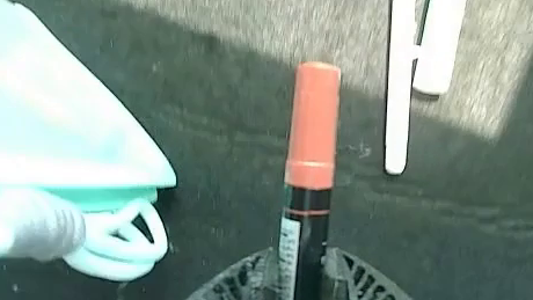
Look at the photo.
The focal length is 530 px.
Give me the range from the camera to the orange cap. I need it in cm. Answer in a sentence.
It's 13.6 cm away.
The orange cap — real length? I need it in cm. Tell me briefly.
Around 3.3 cm, longest side.
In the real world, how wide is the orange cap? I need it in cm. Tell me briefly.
1.2 cm or so.
